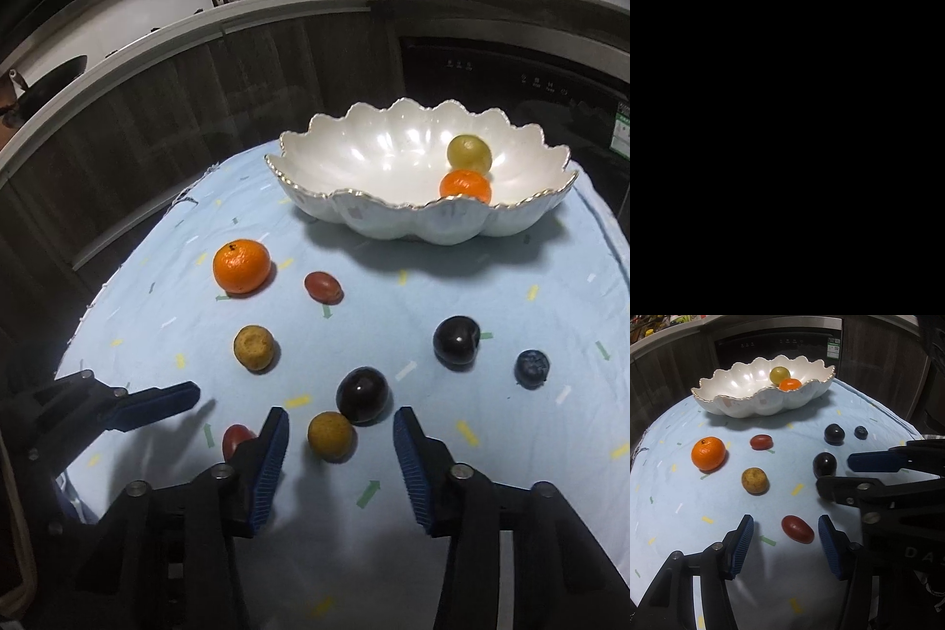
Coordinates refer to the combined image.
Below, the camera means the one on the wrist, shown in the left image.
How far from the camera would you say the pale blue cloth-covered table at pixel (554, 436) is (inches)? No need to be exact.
5 inches

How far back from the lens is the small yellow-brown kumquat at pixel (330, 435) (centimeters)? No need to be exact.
13 centimeters

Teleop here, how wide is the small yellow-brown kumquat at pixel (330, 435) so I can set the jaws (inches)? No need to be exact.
1 inch

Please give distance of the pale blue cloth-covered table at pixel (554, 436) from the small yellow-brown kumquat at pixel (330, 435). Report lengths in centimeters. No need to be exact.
12 centimeters

